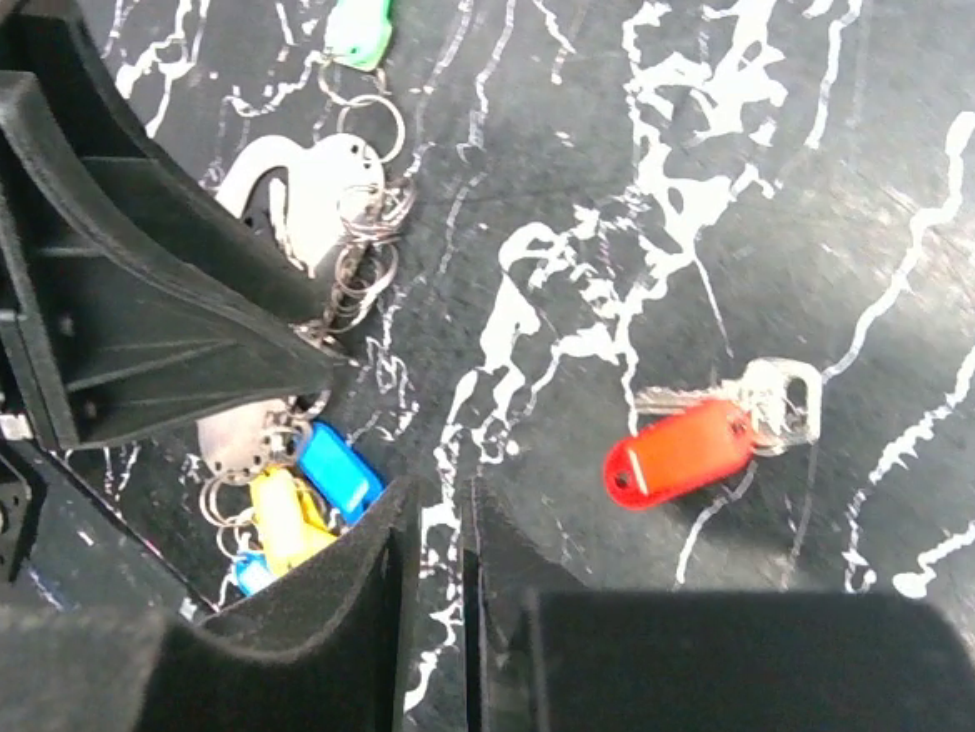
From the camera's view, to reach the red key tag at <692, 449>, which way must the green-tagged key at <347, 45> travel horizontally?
right
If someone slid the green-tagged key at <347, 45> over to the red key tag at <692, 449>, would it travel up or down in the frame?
down
